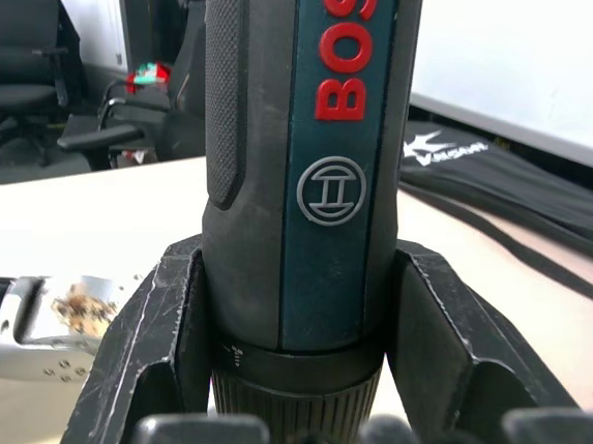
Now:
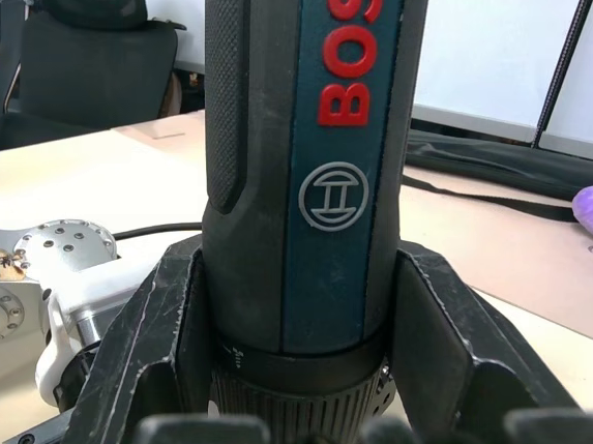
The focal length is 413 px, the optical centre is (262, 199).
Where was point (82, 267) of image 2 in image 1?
hidden
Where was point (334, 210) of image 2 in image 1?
moved
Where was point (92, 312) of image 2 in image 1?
out of view
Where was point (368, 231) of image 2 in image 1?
on the gripper
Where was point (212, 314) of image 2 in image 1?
on the gripper
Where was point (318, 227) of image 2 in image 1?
moved
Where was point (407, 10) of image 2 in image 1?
on the gripper
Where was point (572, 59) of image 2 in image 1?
out of view
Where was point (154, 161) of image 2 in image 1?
hidden
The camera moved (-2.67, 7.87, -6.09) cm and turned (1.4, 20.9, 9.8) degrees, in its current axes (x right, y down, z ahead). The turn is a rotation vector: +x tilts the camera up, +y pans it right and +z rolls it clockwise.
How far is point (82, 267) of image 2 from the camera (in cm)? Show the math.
In image 1: hidden, so can't triangulate
Estimated depth ≈ 21.5 cm
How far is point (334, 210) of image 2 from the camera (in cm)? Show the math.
In image 1: it moved, so can't triangulate
Estimated depth ≈ 6.4 cm
